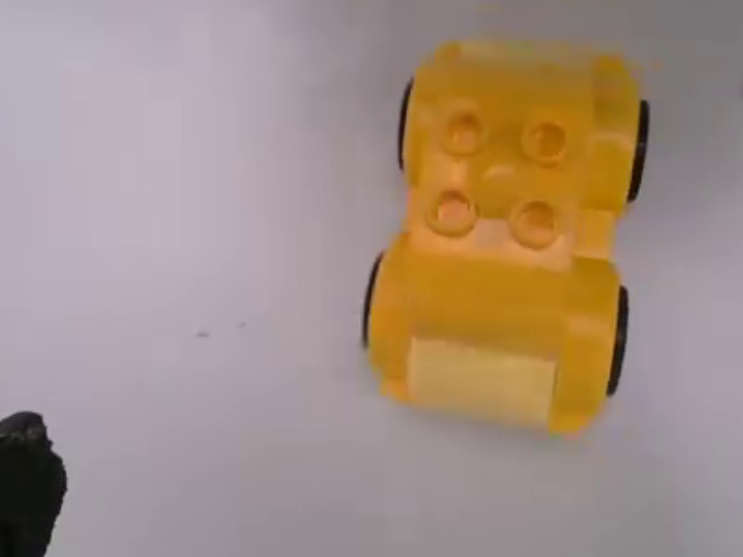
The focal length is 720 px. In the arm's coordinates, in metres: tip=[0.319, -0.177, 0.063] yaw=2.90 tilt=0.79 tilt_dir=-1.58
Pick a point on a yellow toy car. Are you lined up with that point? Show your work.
Yellow toy car: at (488, 319)
Where the gripper would land if lowered straight down: (492, 441)
Gap right in the image ≈ 0.005 m
Gap up in the image ≈ 0.025 m
Image right, in the arm's axes = (cos(yaw), sin(yaw)) = (cos(2.90), sin(2.90)) = (-0.971, 0.239)
Image up, in the arm's axes = (-sin(yaw), cos(yaw)) = (-0.239, -0.971)
Move = gap right * image right + gap up * image up = 0.005 * (-0.971, 0.239) + 0.025 * (-0.239, -0.971) = (-0.011, -0.023) m
Target = tip + move = (0.319, -0.177) + (-0.011, -0.023) = (0.308, -0.200) m
Length of the move = sqrt((-0.011)^2 + (-0.023)^2) = 0.025 m
Lined up (within 0.02 m)? 0.025 >= 0.02, so no
